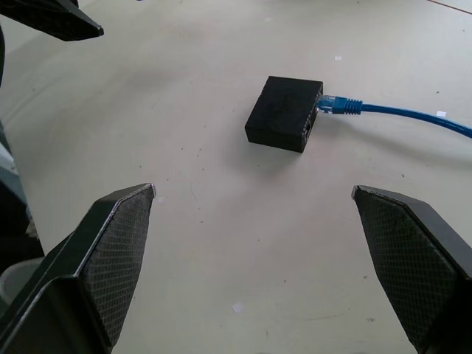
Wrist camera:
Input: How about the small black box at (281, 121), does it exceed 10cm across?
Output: no
